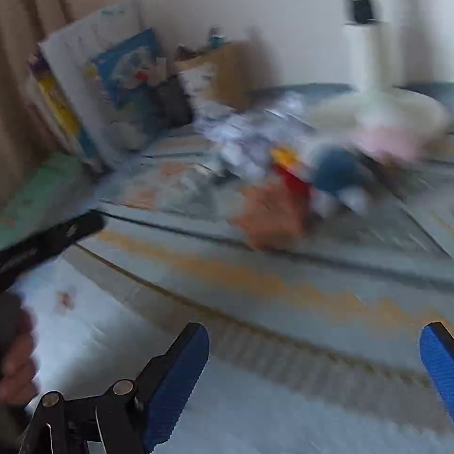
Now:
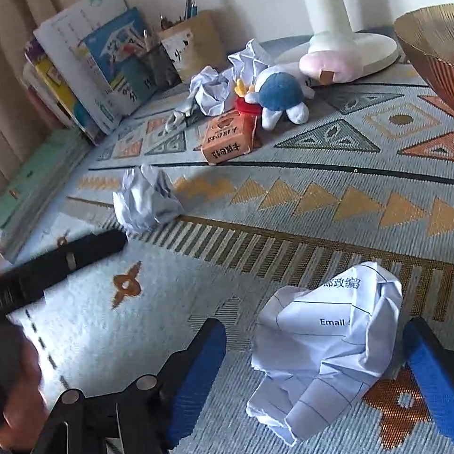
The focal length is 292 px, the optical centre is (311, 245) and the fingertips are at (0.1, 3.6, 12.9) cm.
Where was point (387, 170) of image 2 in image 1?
out of view
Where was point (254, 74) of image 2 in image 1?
[299, 138]
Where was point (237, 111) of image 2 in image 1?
[281, 184]
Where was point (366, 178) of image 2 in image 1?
[440, 295]
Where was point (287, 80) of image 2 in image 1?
[345, 159]
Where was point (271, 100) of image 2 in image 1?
[328, 181]
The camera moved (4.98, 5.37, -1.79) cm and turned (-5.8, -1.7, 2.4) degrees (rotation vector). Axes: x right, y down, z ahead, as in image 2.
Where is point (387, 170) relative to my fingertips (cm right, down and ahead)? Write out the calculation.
Same point in image 1: out of view, so can't triangulate
Estimated depth ≈ 18.2 cm
Right of the camera ≈ 5.0 cm
Down from the camera ≈ -4.9 cm
From the fingertips = (right, down, depth) - fingertips = (5.0, -4.9, 18.2) - (0.1, 3.6, 12.9) = (4.9, -8.5, 5.3) cm
Would the fingertips close on that exact spot? no
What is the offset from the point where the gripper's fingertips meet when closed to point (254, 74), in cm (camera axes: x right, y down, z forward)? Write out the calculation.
Same point in image 1: (299, 138)
Lens distortion: too large to triangulate
Estimated depth ≈ 25.9 cm
Right of the camera ≈ -5.8 cm
Down from the camera ≈ -17.6 cm
From the fingertips = (right, down, depth) - fingertips = (-5.8, -17.6, 25.9) - (0.1, 3.6, 12.9) = (-5.9, -21.2, 13.0) cm
Would the fingertips close on that exact spot? no
